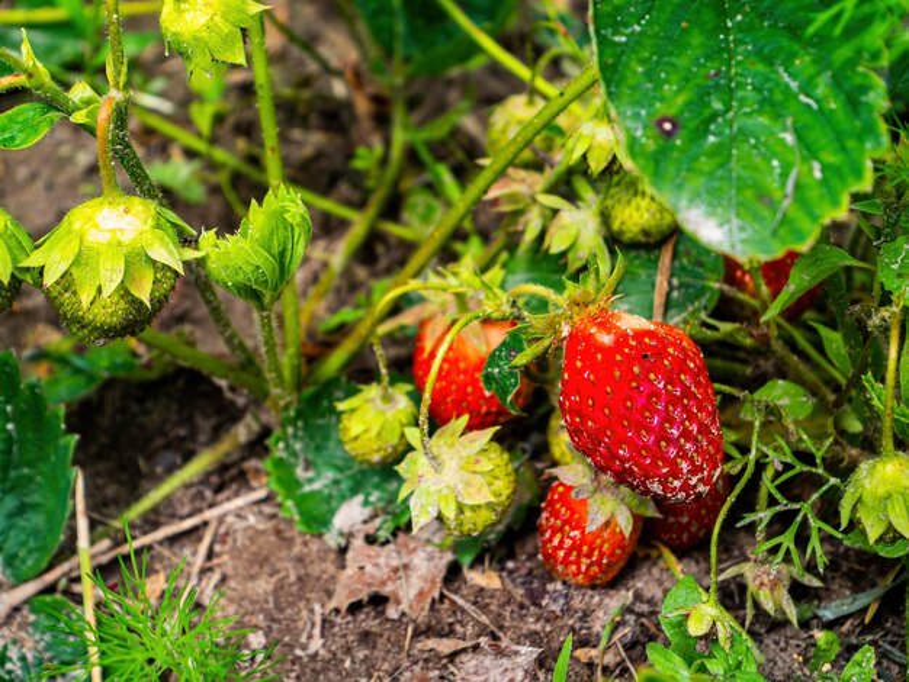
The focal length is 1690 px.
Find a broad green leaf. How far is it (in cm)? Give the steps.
Location: (321, 463)
Edge pixels: (301, 396), (331, 528)
Size in pixels = √((331 - 301)² + (528 - 396)²) = 135 px
Actual size ≈ 2.7 cm
Distance = focal length · actual size / size in pixels = 1690 · 2.7 / 135 = 33.8 cm
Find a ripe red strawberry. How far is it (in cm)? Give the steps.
Location: (641, 405)
Edge pixels: (585, 314), (697, 496)
Size in pixels = √((697 - 585)² + (496 - 314)²) = 214 px
Actual size ≈ 3.6 cm
Distance = focal length · actual size / size in pixels = 1690 · 3.6 / 214 = 28.4 cm
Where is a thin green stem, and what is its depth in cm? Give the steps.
Location: (458, 216)
Edge pixels: (315, 379), (591, 66)
Size in pixels = √((591 - 315)² + (379 - 66)²) = 417 px
Actual size ≈ 8.0 cm
Distance = focal length · actual size / size in pixels = 1690 · 8.0 / 417 = 32.4 cm
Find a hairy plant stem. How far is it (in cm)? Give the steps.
Location: (275, 182)
Edge pixels: (257, 16), (295, 391)
Size in pixels = √((295 - 257)² + (391 - 16)²) = 377 px
Actual size ≈ 7.2 cm
Distance = focal length · actual size / size in pixels = 1690 · 7.2 / 377 = 32.3 cm
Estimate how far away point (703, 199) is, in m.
0.258
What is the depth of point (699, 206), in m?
0.258
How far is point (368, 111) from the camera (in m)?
0.424
